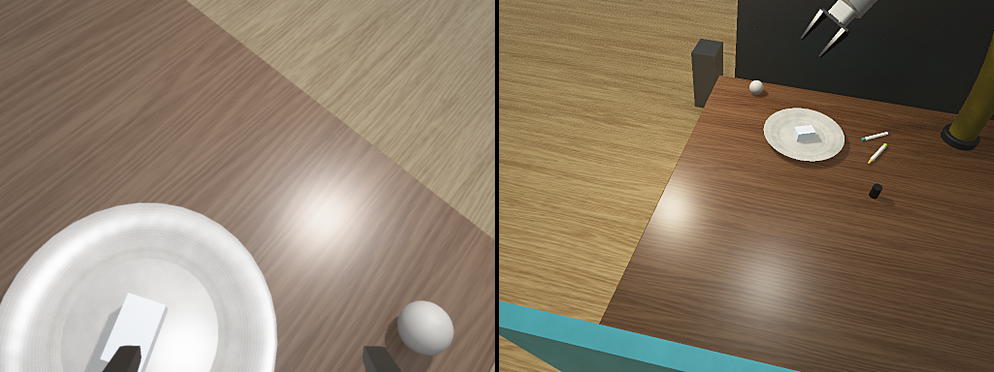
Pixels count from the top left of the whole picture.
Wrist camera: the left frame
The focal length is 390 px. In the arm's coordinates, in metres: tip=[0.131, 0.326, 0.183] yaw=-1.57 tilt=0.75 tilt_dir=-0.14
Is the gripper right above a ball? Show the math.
Ball: pixel (425, 328)
Spot straight below the gripper: (218, 356)
Gap right in the picture ≈ 0.150 m
Gap up in the picture ≈ 0.019 m
Picture right, in the arm's axes = (cos(yaw), sin(yaw)) = (cos(-1.57), sin(-1.57)) = (0.001, -1.000)
Picture up, in the arm's axes = (-sin(yaw), cos(yaw)) = (1.000, 0.001)
Move = gap right × picture right + gap up × picture up = 0.150 × (0.001, -1.000) + 0.019 × (1.000, 0.001) = (0.019, -0.150) m
Goal = tip + move = (0.131, 0.326) + (0.019, -0.150) = (0.150, 0.176) m
Distance to move = √(0.019² + (-0.150)²) = 0.151 m
Lined up (within 0.02 m)? 0.151 ≥ 0.02, so no
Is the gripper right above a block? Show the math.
Block: pixel (136, 328)
Spot straight below the gripper: (218, 356)
Gap right in the picture ≈ -0.058 m
Gap up in the picture ≈ 0.018 m
Picture right, in the arm's axes = (cos(yaw), sin(yaw)) = (cos(-1.57), sin(-1.57)) = (0.001, -1.000)
Picture up, in the arm's axes = (-sin(yaw), cos(yaw)) = (1.000, 0.001)
Move = gap right × picture right + gap up × picture up = -0.058 × (0.001, -1.000) + 0.018 × (1.000, 0.001) = (0.018, 0.058) m
Goal = tip + move = (0.131, 0.326) + (0.018, 0.058) = (0.149, 0.384) m
Distance to move = √(0.018² + 0.058²) = 0.061 m
Lined up (within 0.02 m)? 0.061 ≥ 0.02, so no
